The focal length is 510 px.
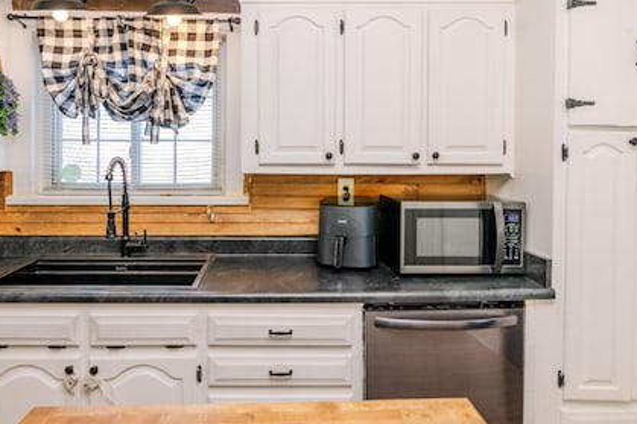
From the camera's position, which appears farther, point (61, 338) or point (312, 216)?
point (312, 216)

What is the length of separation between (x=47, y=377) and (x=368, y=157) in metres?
1.55

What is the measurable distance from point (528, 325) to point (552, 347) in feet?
0.43

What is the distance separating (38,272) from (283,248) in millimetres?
1175

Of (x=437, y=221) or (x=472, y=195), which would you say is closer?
(x=437, y=221)

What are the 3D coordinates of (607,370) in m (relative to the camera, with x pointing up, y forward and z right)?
(-0.60, 2.11, 1.10)

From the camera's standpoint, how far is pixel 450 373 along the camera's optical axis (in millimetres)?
2012

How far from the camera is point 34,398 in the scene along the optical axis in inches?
75.1

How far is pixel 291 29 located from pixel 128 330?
140 cm

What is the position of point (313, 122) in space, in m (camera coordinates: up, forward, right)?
(0.40, 2.24, -0.02)

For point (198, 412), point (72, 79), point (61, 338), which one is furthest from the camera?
point (72, 79)

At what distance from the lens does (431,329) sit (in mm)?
1980

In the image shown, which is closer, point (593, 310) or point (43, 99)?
point (593, 310)

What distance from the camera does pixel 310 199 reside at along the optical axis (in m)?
2.58

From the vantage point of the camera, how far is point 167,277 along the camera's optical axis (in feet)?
7.75

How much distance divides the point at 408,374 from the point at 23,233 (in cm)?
193

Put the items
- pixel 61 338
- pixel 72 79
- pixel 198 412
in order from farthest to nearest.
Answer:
pixel 72 79
pixel 61 338
pixel 198 412

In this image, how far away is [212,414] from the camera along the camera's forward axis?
105 centimetres

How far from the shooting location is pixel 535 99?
212 centimetres

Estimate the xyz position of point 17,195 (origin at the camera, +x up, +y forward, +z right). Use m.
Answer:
(0.08, 2.47, -1.51)

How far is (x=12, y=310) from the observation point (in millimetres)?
1873

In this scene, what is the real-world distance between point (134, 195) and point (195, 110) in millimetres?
529

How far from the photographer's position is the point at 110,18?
7.76 feet
